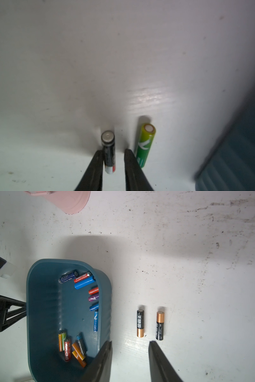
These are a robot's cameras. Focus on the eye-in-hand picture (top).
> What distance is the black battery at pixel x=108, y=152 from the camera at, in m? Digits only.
0.079
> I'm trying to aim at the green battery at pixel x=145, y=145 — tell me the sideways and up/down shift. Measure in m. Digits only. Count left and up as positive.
-0.022, 0.022
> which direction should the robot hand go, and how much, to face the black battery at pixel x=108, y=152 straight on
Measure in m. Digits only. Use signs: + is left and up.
0.005, 0.016
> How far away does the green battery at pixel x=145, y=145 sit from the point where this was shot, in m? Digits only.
0.077
